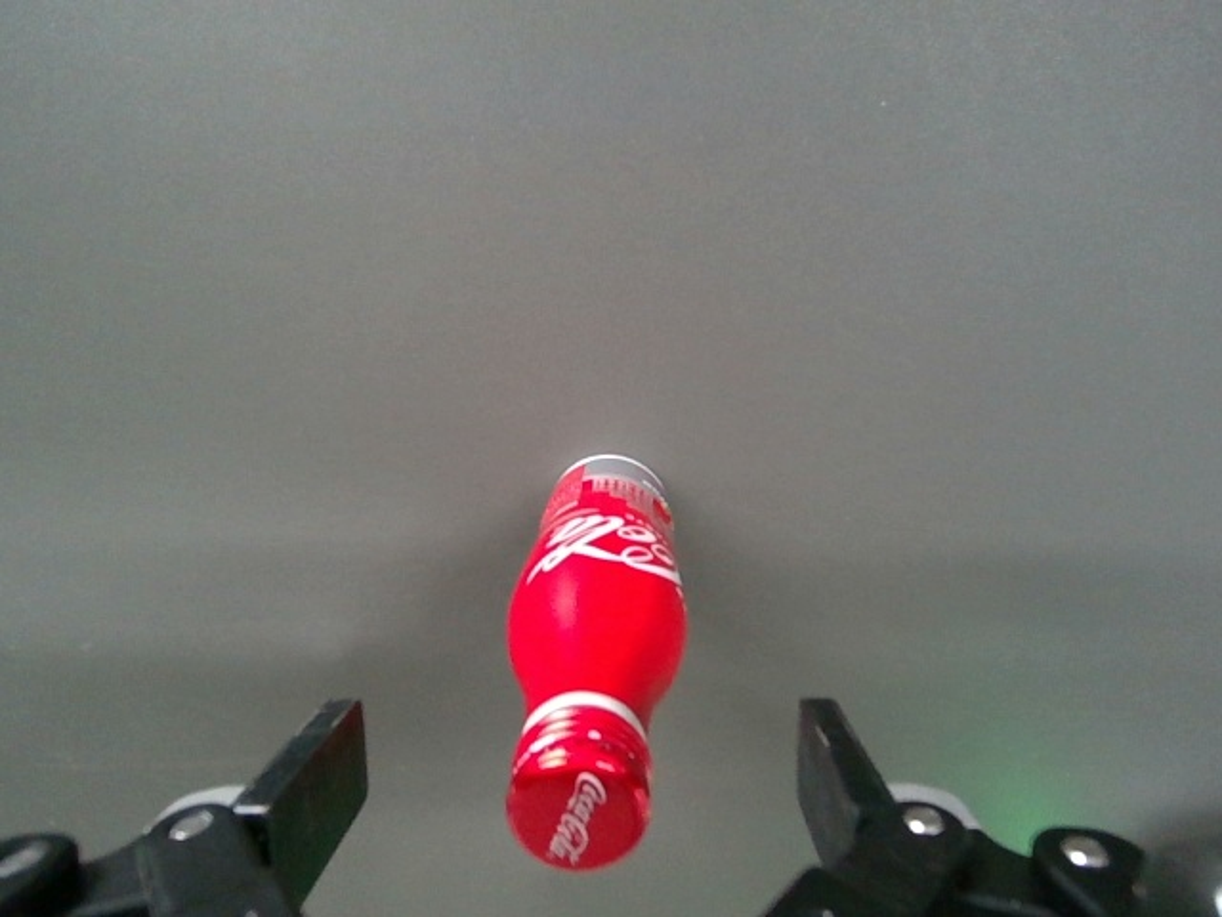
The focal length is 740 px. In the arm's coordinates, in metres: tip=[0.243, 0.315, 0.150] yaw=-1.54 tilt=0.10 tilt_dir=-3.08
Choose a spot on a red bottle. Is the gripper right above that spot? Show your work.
Red bottle: at (596, 610)
Going straight down, the gripper lands at: (573, 712)
Gap right in the image ≈ 0.003 m
Gap up in the image ≈ 0.005 m
Image right, in the arm's axes = (cos(yaw), sin(yaw)) = (cos(-1.54), sin(-1.54)) = (0.031, -1.000)
Image up, in the arm's axes = (-sin(yaw), cos(yaw)) = (1.000, 0.031)
Move = gap right · image right + gap up · image up = 0.003 · (0.031, -1.000) + 0.005 · (1.000, 0.031) = (0.005, -0.003) m
New position = tip + move = (0.243, 0.315) + (0.005, -0.003) = (0.248, 0.312) m
Length of the move = √(0.005² + (-0.003)²) = 0.006 m
Lined up (within 0.02 m)? 0.006 < 0.02, so yes
